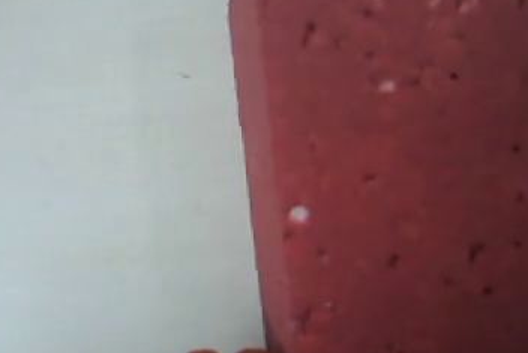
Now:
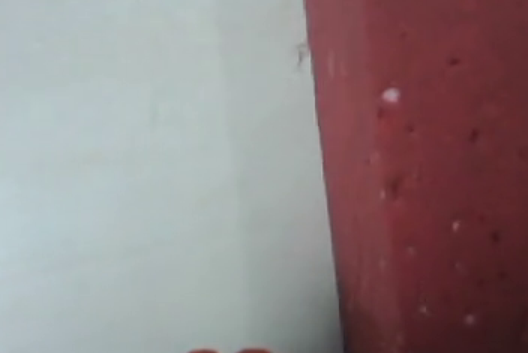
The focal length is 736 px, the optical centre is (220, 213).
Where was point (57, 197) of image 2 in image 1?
[90, 297]
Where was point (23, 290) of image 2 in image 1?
out of view
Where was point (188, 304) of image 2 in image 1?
out of view
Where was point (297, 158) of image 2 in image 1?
hidden
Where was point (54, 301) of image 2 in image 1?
out of view
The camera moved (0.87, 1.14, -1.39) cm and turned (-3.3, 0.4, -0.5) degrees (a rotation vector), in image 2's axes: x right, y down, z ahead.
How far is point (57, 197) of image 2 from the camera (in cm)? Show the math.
Match in image 1: (90, 297)
Lens distortion: small
Without the rotation = (90, 297) rotated by (3.3, -0.4, 0.5) degrees = (85, 253)
Shift in y = 253 - 197 = 56 px
Pixels from centre = 253 - 213 = 40 px
Depth = (focal length × move down - pixels from centre × move ahead) / shift = (736 × 1.14 - 40 × (-1.39)) / 56 = (839.04 - (-55.6)) / 56 = 894.64 / 56 = 16.0 cm
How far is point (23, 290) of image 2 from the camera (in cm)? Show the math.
Match in image 1: out of view, so can't triangulate
Depth by eye ≈ 16.1 cm
